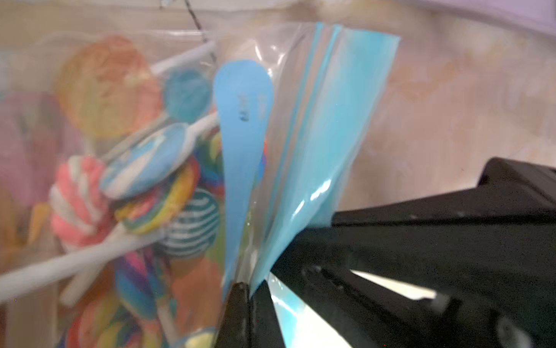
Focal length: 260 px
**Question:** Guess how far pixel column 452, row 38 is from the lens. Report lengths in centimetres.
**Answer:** About 12.7 cm

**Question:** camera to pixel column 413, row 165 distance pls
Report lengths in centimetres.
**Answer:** About 13.6 cm

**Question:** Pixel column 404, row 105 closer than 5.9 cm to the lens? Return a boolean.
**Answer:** False

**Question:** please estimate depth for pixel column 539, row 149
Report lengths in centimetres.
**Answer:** About 19.8 cm

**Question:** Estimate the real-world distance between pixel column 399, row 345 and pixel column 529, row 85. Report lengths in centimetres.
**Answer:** About 16.9 cm

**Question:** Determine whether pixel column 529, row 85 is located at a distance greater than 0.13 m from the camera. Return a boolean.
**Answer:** True

